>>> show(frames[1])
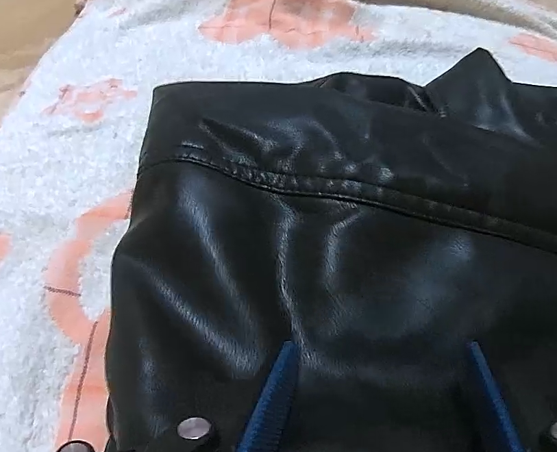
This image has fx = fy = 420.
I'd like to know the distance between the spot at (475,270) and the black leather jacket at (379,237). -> 3.5 centimetres.
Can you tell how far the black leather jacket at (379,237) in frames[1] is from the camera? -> 13.5 centimetres.
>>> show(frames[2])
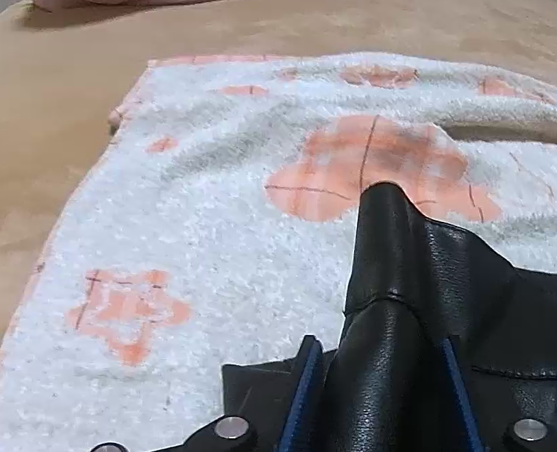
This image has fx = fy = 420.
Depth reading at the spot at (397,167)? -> 25.3 centimetres.
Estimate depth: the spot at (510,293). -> 13.3 centimetres.
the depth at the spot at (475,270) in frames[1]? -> 13.1 centimetres.
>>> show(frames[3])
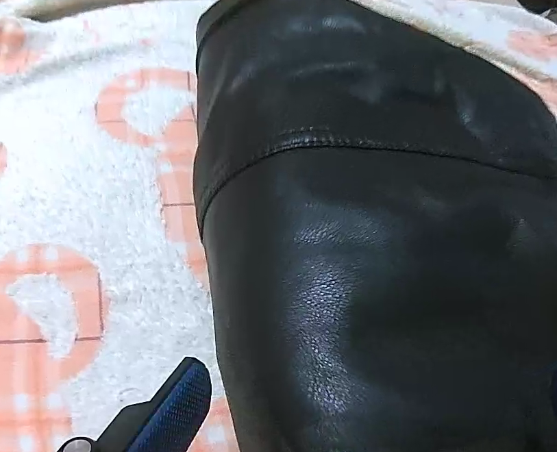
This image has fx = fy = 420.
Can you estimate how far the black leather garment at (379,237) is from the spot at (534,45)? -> 59.7 centimetres.
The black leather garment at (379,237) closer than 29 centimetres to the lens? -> Yes.
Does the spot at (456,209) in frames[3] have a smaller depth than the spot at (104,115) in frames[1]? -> Yes.
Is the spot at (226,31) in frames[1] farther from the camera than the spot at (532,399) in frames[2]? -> Yes.
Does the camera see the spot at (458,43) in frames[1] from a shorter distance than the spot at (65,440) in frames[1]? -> No.
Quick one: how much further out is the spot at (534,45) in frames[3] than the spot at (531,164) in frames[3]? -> 35.2 centimetres.
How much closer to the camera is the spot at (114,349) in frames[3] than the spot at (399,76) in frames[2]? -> 15.8 centimetres.
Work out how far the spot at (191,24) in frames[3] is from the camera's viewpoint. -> 36.9 centimetres.
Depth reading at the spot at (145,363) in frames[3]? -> 18.7 centimetres.
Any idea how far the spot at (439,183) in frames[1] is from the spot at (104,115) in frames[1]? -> 19.7 centimetres.
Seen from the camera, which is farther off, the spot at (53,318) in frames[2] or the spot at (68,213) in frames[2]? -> The spot at (68,213) in frames[2].
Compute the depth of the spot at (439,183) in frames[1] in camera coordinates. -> 14.4 centimetres.
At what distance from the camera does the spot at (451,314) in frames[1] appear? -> 12.2 centimetres.
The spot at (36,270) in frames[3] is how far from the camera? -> 20.4 centimetres.
